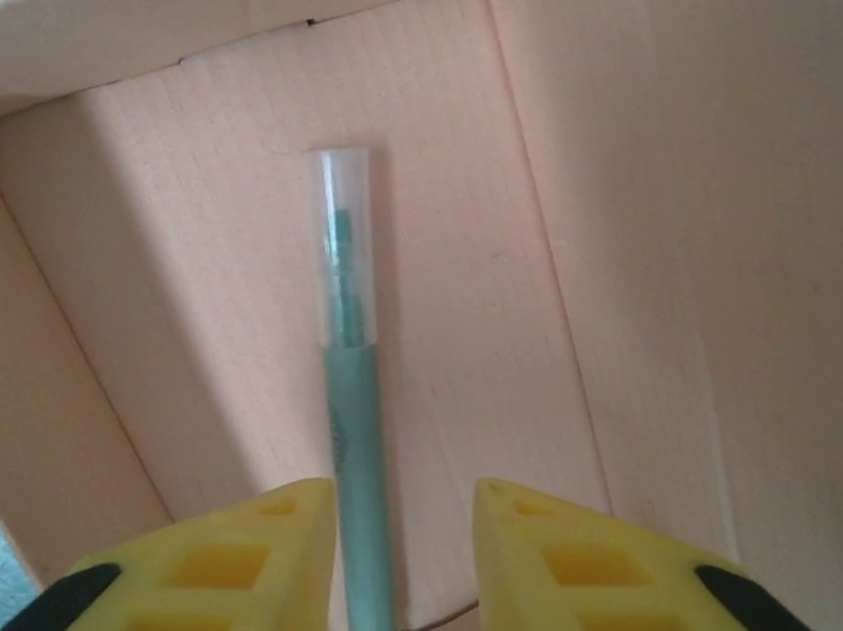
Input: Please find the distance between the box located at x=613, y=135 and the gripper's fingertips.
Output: 2.8 inches
